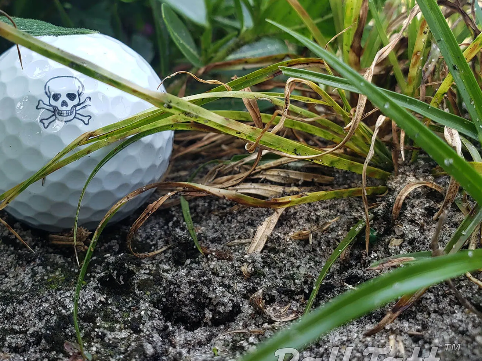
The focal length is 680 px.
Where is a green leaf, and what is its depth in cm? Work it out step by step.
Pixel: (333, 259)
Edge pixels: (303, 314), (362, 218)
Apparent span = √((362 − 303)² + (314 − 218)²) = 113 px
Actual span ≈ 2.2 cm
Distance from the camera = focal length × actual span / apparent span = 680 × 2.2 / 113 = 13.2 cm
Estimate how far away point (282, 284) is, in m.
0.139
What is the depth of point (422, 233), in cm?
13.7
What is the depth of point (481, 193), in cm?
11.4
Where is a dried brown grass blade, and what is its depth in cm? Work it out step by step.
Pixel: (364, 178)
Edge pixels: (366, 253), (380, 114)
Apparent span = √((380 − 366)² + (253 − 114)²) = 140 px
Actual span ≈ 2.8 cm
Distance from the camera = focal length × actual span / apparent span = 680 × 2.8 / 140 = 13.6 cm
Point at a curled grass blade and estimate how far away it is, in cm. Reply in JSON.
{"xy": [170, 100], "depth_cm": 12.2}
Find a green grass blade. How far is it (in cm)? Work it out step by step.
Pixel: (394, 97)
Edge pixels: (282, 67), (475, 128)
Apparent span = √((475 − 282)² + (128 − 67)²) = 202 px
Actual span ≈ 3.8 cm
Distance from the camera = focal length × actual span / apparent span = 680 × 3.8 / 202 = 12.8 cm
